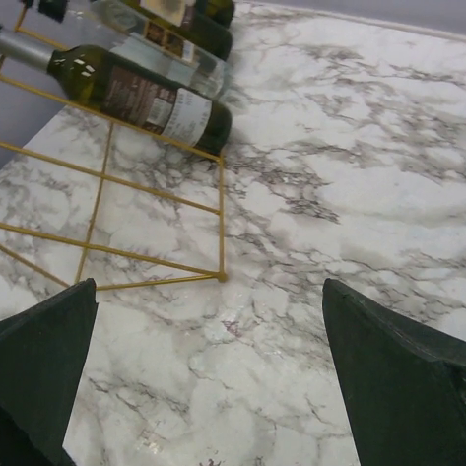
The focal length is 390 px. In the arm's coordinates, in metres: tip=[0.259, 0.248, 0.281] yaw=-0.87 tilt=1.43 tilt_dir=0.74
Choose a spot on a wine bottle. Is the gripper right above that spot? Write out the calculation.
Wine bottle: at (98, 79)
Spot straight below the gripper: (292, 402)
Error right in the image ≈ -0.161 m
Error up in the image ≈ 0.318 m
Image right, in the arm's axes = (cos(yaw), sin(yaw)) = (cos(-0.87), sin(-0.87)) = (0.645, -0.764)
Image up, in the arm's axes = (-sin(yaw), cos(yaw)) = (0.764, 0.645)
Move = error right * image right + error up * image up = -0.161 * (0.645, -0.764) + 0.318 * (0.764, 0.645) = (0.139, 0.328) m
Target = tip + move = (0.259, 0.248) + (0.139, 0.328) = (0.398, 0.576) m
Distance to move = sqrt(0.139^2 + 0.328^2) = 0.356 m
Lined up (within 0.02 m)? 0.356 >= 0.02, so no
